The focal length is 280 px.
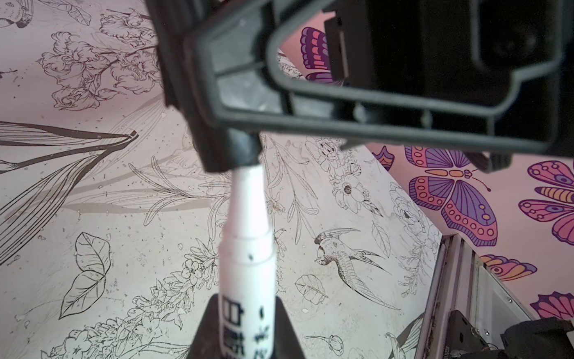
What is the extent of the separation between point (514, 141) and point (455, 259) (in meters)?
0.639

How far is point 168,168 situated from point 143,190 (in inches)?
1.67

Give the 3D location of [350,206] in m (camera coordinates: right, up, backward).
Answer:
(0.106, -0.042, -0.509)

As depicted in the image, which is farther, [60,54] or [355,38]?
[60,54]

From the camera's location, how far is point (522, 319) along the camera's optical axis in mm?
639

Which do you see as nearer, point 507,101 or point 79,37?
point 507,101

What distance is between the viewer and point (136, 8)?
430 mm

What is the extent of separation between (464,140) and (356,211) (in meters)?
0.454

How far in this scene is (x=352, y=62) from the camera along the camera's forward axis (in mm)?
92

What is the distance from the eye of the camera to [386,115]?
6.2 cm

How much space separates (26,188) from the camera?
22.1 cm

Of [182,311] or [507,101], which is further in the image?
[182,311]

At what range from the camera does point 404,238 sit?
55.6cm

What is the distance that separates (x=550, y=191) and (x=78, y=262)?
74.1cm

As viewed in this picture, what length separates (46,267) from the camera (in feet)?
0.683

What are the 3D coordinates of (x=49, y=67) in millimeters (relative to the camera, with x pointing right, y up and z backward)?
(-287, 126, -285)

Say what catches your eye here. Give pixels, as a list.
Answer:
- white pen [248,254]
- black cap [228,152]

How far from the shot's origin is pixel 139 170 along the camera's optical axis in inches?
11.70
